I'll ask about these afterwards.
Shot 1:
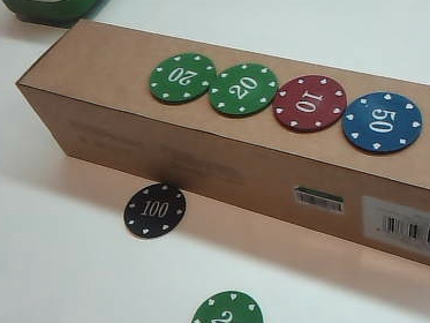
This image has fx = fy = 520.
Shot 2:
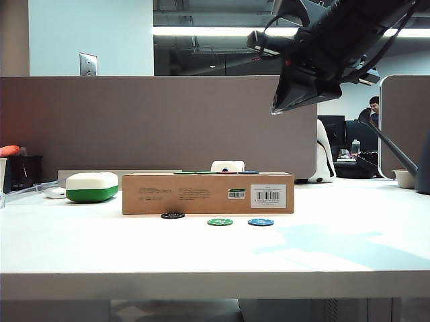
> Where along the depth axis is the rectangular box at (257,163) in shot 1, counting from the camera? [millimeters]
271
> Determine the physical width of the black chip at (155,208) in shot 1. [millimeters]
40
